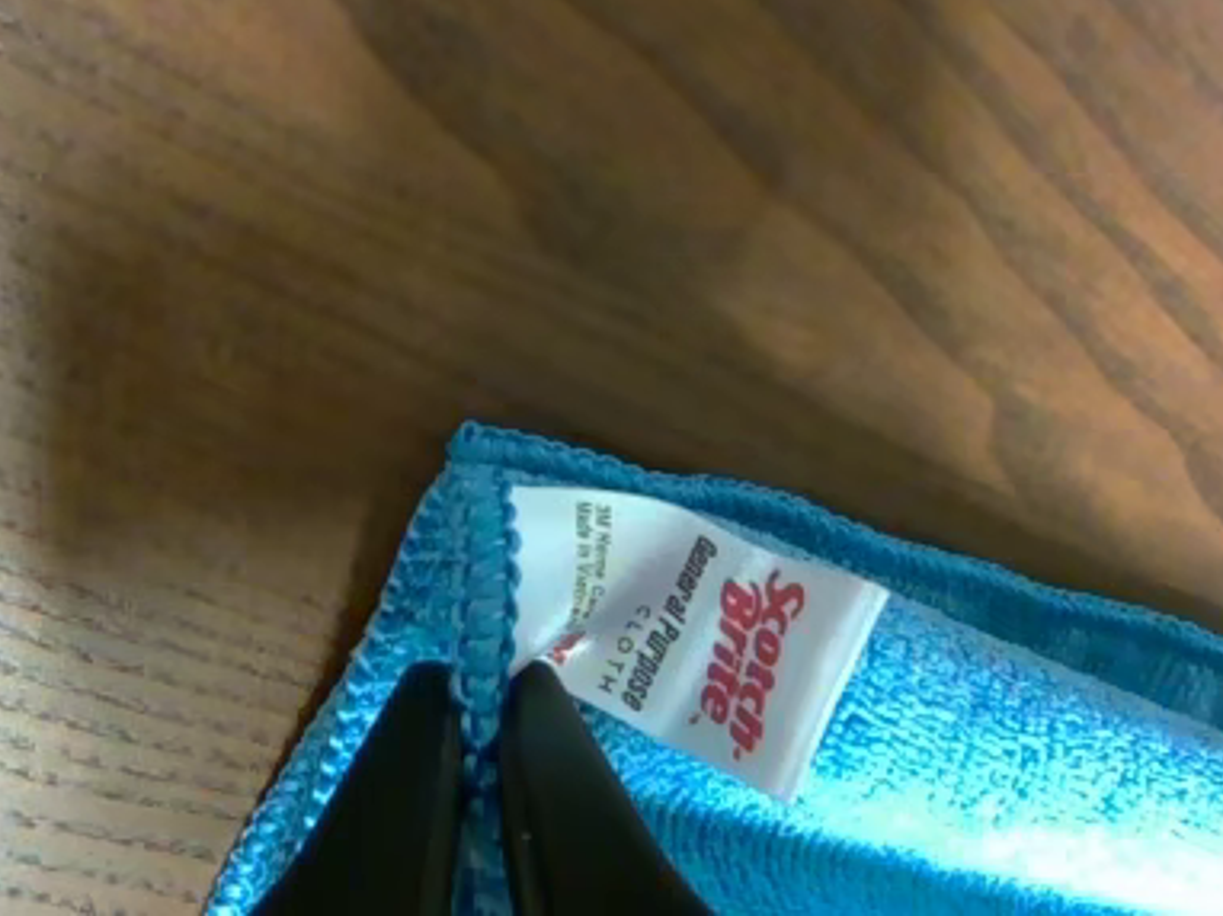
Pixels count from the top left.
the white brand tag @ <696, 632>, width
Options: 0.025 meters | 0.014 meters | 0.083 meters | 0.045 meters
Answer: 0.025 meters
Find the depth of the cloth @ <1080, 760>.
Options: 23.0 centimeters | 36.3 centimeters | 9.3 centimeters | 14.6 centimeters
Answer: 14.6 centimeters
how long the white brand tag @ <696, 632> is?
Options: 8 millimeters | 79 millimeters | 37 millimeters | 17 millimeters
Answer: 37 millimeters
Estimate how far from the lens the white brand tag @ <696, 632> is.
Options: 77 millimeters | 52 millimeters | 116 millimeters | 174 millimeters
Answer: 116 millimeters
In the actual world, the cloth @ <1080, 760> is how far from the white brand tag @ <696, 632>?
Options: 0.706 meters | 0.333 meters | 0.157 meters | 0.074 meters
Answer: 0.074 meters
